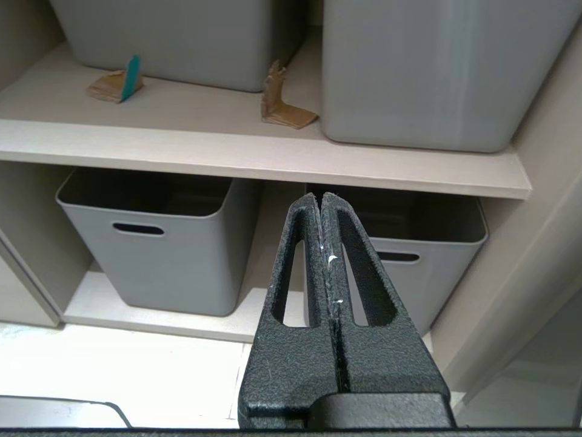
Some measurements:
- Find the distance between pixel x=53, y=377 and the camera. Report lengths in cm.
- Pixel x=53, y=377 sits about 72.0 centimetres away.
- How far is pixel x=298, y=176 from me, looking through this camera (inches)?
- Looks like 18.2 inches.
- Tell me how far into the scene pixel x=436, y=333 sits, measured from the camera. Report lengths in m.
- It's roughly 0.713 metres from the lens.
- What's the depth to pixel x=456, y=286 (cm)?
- About 63.1 centimetres from the camera.
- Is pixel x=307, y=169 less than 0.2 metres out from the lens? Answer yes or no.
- no
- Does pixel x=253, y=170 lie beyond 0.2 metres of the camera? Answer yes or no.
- yes
